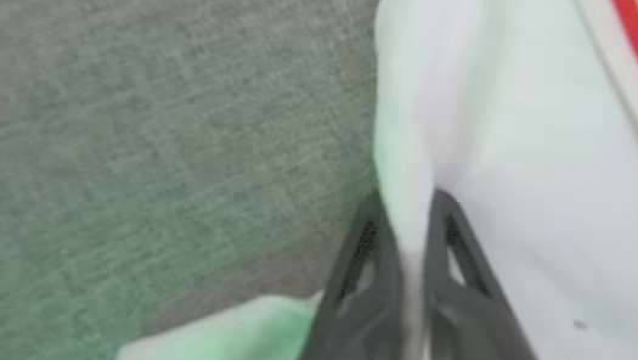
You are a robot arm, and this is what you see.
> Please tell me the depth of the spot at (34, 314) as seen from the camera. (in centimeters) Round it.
About 12 centimeters
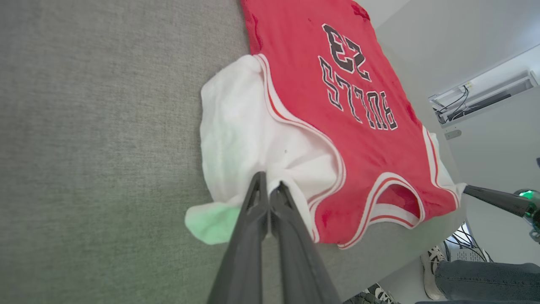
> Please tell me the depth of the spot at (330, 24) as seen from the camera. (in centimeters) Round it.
About 27 centimeters
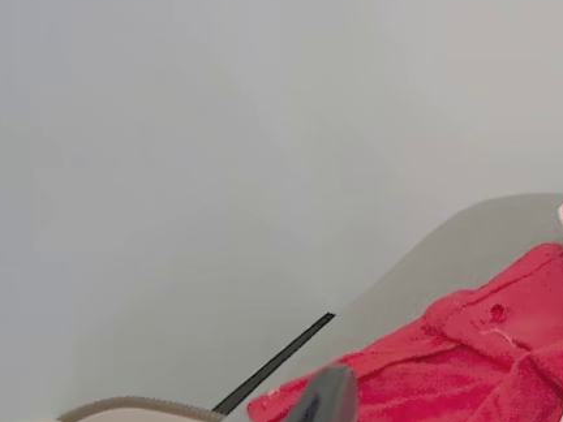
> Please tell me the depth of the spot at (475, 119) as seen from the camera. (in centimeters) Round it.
About 73 centimeters
